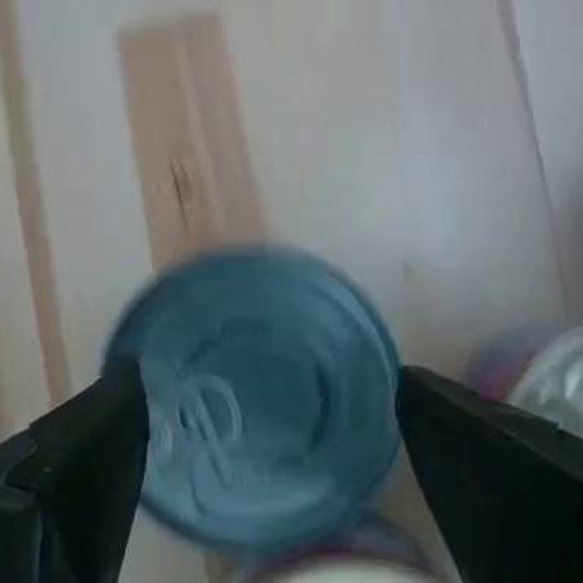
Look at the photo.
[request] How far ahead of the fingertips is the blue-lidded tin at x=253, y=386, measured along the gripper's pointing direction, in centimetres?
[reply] about 2.9 centimetres
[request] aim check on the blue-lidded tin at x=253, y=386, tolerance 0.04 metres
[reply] yes
